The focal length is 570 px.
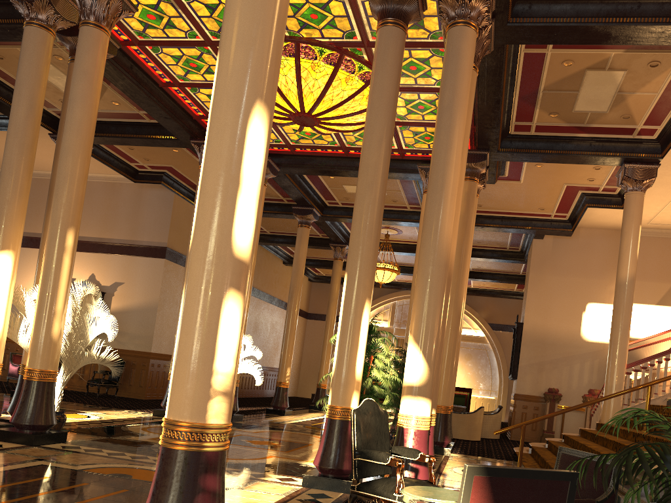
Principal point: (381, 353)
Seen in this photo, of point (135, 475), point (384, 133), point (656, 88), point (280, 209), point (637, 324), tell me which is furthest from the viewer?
point (280, 209)

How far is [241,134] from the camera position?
307 cm

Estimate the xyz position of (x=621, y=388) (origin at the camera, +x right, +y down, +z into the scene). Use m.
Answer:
(4.54, 0.67, 10.71)

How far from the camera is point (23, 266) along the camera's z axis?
55.4 feet

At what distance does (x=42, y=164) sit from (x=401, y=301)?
652 inches

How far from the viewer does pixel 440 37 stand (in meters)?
8.07

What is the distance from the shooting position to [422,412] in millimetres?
6218

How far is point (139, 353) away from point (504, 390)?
1703 cm

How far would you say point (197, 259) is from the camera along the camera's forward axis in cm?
304

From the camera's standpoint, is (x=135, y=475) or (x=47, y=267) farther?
(x=47, y=267)

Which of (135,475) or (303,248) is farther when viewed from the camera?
(303,248)

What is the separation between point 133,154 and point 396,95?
10203 mm

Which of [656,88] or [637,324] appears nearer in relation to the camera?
[656,88]

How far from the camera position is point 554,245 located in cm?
1660

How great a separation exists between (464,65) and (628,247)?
5954mm

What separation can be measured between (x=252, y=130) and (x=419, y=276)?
3467 mm

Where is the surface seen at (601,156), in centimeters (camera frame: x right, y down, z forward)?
(411, -368, 1070)

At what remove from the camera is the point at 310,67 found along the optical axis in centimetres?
871

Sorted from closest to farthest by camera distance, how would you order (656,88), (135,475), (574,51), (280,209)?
1. (135,475)
2. (574,51)
3. (656,88)
4. (280,209)

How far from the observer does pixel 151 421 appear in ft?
35.6

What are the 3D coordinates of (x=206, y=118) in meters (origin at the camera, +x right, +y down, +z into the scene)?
(-3.60, -4.77, 11.56)

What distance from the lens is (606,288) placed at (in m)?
16.3

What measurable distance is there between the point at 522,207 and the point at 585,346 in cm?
443
